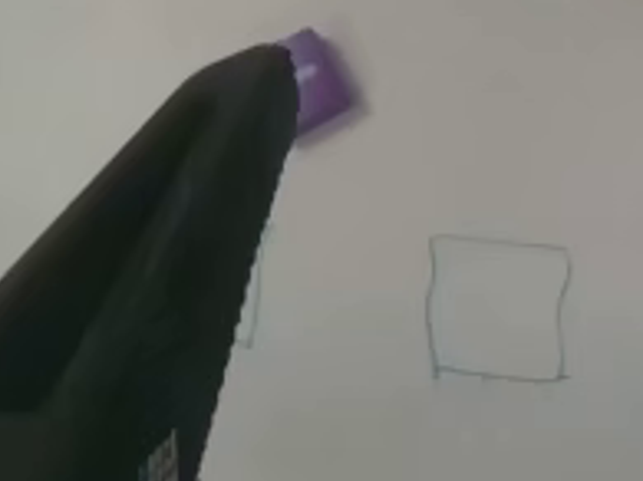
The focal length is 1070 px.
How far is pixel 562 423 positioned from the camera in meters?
0.373

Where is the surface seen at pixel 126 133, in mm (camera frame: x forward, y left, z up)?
(423, 68, 40)

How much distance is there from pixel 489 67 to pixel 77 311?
0.304 metres

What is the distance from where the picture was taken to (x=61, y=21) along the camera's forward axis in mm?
434

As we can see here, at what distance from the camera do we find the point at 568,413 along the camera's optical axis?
372 millimetres

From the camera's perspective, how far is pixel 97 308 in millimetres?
105

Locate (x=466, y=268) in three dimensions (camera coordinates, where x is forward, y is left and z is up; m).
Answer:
(0.386, -0.052, -0.010)

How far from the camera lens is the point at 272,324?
40.3 cm

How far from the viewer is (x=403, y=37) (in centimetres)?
39.9

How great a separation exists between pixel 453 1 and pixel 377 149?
0.203 ft

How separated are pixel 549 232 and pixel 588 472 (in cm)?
8.5

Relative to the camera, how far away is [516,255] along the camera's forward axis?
382mm

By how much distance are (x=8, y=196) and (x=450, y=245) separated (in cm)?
16.4

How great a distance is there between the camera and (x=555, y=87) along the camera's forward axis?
15.05 inches

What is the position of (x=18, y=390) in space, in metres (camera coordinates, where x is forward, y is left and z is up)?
(0.098, 0.024, -0.012)

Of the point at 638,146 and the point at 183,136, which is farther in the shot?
the point at 638,146

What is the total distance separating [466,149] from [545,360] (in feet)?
0.265

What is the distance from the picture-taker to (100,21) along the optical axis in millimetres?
430

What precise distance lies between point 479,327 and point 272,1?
14.5cm
